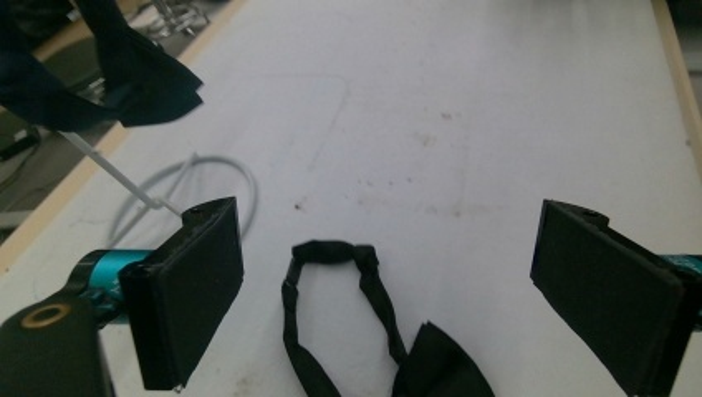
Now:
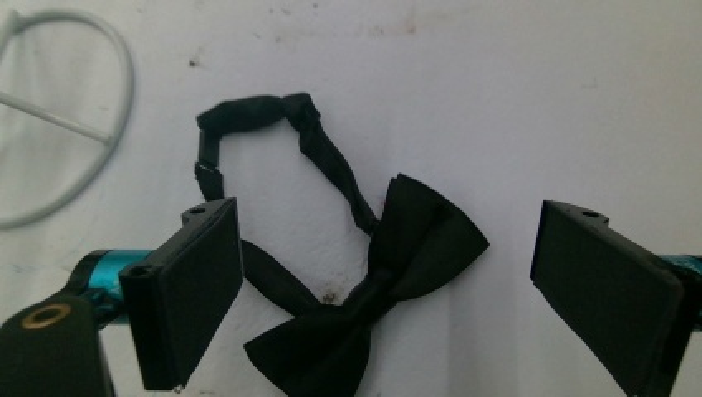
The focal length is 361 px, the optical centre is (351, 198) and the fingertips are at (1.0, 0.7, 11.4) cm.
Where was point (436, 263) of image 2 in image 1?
out of view
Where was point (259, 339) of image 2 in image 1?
out of view
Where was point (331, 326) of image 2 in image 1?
out of view
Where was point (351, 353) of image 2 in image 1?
out of view
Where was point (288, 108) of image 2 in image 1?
[357, 254]
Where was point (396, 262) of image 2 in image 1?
[415, 392]
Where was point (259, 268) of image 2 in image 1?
[309, 373]
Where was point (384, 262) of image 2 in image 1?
[406, 390]
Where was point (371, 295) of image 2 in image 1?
out of view
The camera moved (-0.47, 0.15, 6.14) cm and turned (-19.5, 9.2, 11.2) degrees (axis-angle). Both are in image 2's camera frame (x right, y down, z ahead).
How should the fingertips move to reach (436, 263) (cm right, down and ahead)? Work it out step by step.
Same point in image 1: out of view, so can't triangulate
Depth by eye ≈ 14.3 cm
Right of the camera = (x - centre x) × depth / focal length = (436 - 351) × 14.3 / 361 = 3.4 cm
Down from the camera = (y - centre y) × depth / focal length = (263 - 198) × 14.3 / 361 = 2.6 cm
From the fingertips = (right, down, depth) - fingertips = (3.4, 2.6, 14.3) - (1.0, 0.7, 11.4) = (2.4, 1.9, 2.9) cm
Would the fingertips close on that exact spot? no
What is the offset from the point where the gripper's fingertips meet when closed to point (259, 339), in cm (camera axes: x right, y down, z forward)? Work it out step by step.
Same point in image 1: out of view, so can't triangulate
Depth by eye ≈ 13.6 cm
Right of the camera = (x - centre x) × depth / focal length = (259 - 351) × 13.6 / 361 = -3.5 cm
Down from the camera = (y - centre y) × depth / focal length = (339 - 198) × 13.6 / 361 = 5.3 cm
From the fingertips = (right, down, depth) - fingertips = (-3.5, 5.3, 13.6) - (1.0, 0.7, 11.4) = (-4.5, 4.6, 2.2) cm
Would the fingertips close on that exact spot? no
